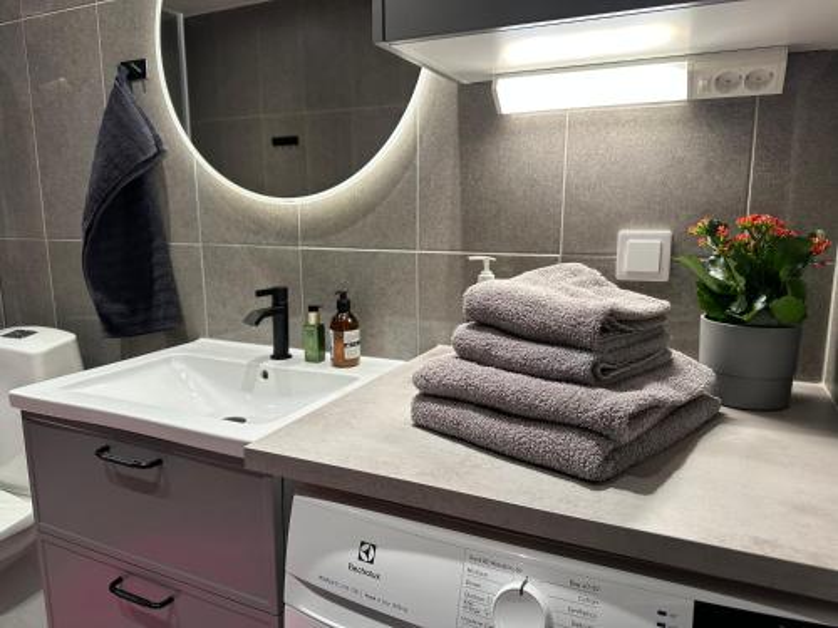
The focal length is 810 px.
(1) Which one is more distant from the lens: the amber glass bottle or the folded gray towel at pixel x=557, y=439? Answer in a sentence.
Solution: Measured from the camera, the farther of the amber glass bottle and the folded gray towel at pixel x=557, y=439 is the amber glass bottle.
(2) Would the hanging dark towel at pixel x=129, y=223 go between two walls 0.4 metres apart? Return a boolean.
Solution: true
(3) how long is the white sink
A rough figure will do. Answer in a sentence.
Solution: Judging from the image, the white sink is about 0.7 metres long.
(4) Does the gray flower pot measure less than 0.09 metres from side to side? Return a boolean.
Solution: false
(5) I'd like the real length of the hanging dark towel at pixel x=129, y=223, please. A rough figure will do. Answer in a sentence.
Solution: At its longest, the hanging dark towel at pixel x=129, y=223 measures roughly 0.5 metres.
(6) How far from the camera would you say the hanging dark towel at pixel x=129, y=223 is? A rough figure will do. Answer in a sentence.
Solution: Seen from the camera, the hanging dark towel at pixel x=129, y=223 lies at a depth of 1.6 metres.
